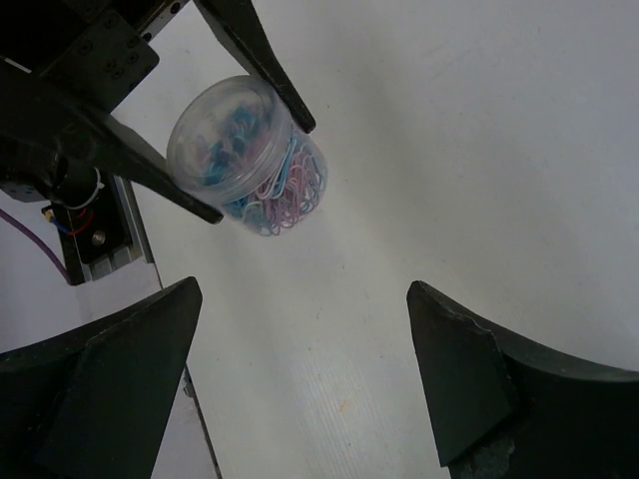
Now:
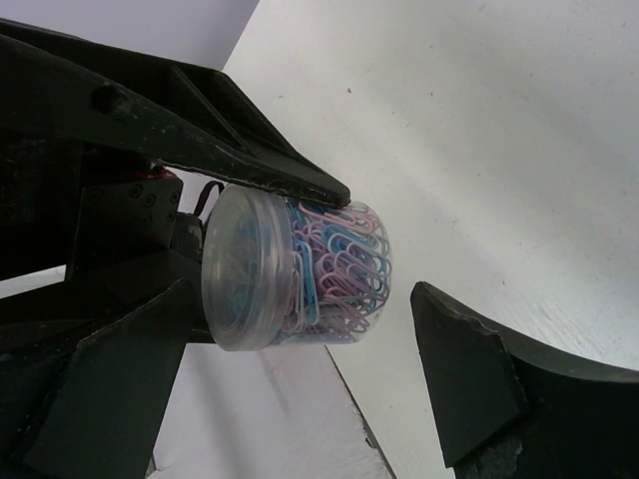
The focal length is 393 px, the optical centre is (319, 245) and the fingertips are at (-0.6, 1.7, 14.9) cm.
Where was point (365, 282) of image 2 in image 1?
[308, 189]
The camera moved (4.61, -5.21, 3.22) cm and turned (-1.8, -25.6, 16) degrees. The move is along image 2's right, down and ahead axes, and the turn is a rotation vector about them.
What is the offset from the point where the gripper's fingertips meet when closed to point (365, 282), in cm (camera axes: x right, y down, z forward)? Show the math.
In image 1: (308, 189)
Lens distortion: small
Corrected for the turn = (308, 189) rotated by (1.8, 25.6, -16) degrees = (473, 151)
Parallax in y = 151 - 282 = -131 px
Pixels from centre = 151 - 245 = -94 px
Depth = (focal length × move down - pixels from centre × move ahead) / parallax = (393 × (-5.21) - (-94) × 3.22) / (-131) = (-2047.53 - (-302.68)) / (-131) = -1744.85 / (-131) = 13.3 cm
Right of the camera = (x - centre x) × depth / focal length = (365 - 319) × 13.3 / 393 = 1.6 cm
Down from the camera = (y - centre y) × depth / focal length = (282 - 245) × 13.3 / 393 = 1.3 cm
From the fingertips = (right, down, depth) - fingertips = (1.6, 1.3, 13.3) - (-0.6, 1.7, 14.9) = (2.2, -0.4, -1.6) cm
Would closing now pinch that exact spot? maybe
